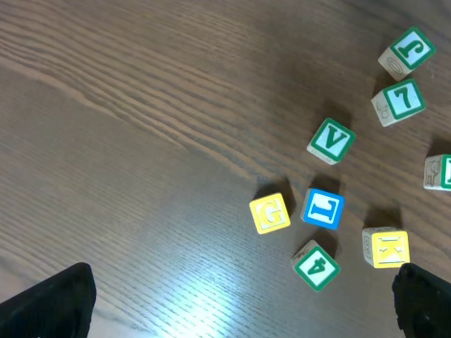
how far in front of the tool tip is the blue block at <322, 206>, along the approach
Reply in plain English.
The approach depth from the fingertips to the blue block at <322, 206> is about 16.0 cm.
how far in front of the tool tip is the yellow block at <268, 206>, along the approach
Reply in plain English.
The approach depth from the fingertips to the yellow block at <268, 206> is about 16.4 cm.
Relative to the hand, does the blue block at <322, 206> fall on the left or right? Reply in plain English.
In this image, the blue block at <322, 206> sits on the gripper's right.
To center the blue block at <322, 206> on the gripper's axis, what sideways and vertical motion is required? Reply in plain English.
The in-plane displacement from the gripper axis to the blue block at <322, 206> amounts to 7.2 cm right and 7.4 cm down.
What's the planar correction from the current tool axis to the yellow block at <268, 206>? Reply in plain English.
The alignment correction needed for the yellow block at <268, 206> in the end effector's frame is 2.4 cm right and 7.7 cm down.
